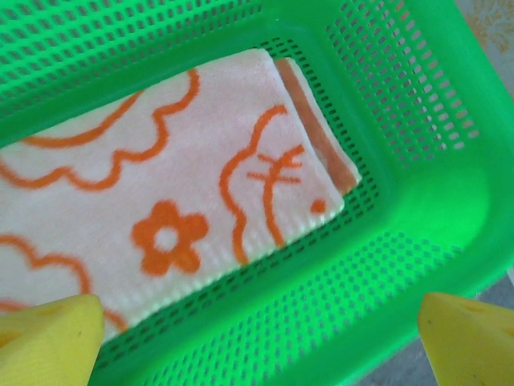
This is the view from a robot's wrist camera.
1. Would a gripper entering from the right border of the photo reach the folded cream towel near (161, 202) sooner than one entering from the left border?
Options: yes | no
no
2. With sorted(objs, key=lambda o: -o.x), would the folded cream towel near (161, 202) appear after or before a detection at the image's centre column?
Options: after | before
after
